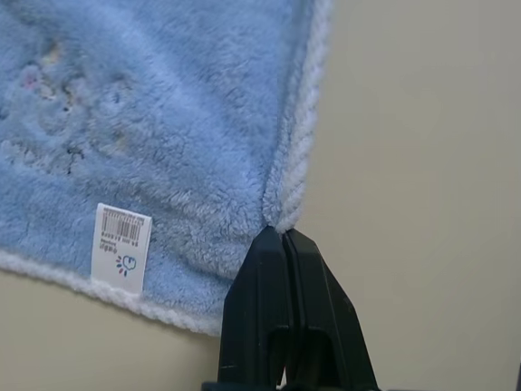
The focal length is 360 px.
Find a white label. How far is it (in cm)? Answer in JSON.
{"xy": [121, 249], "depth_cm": 13.1}
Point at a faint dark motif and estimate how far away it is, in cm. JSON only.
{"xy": [49, 145], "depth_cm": 13.2}
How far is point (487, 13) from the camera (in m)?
0.15
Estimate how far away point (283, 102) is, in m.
0.13
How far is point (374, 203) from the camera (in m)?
0.15
